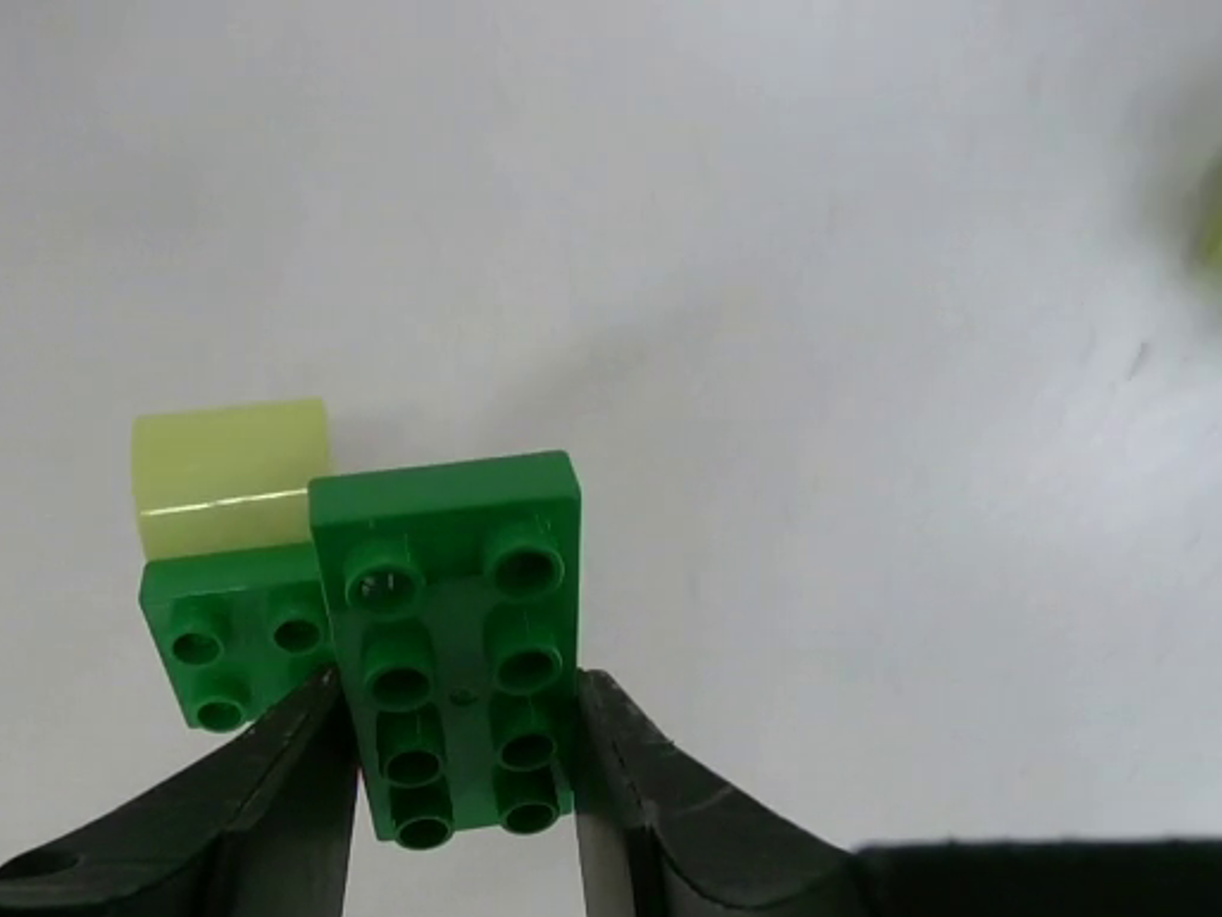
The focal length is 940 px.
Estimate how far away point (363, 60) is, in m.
0.20
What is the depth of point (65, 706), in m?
0.31
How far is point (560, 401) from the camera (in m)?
0.23
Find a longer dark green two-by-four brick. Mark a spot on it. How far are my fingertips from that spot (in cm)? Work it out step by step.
Where the fingertips would meet: pixel (463, 686), depth ≈ 14.9 cm
Longer dark green two-by-four brick: pixel (449, 560), depth ≈ 11.3 cm
Ahead = object depth - fingertip depth = 11.3 - 14.9 = -3.6 cm
Right of the fingertips ≈ 0.0 cm
Down from the fingertips ≈ -1.9 cm
Distance = √(ahead² + right² + down²) = √((-3.6)² + 0.0² + (-1.9)²) = 4.1 cm
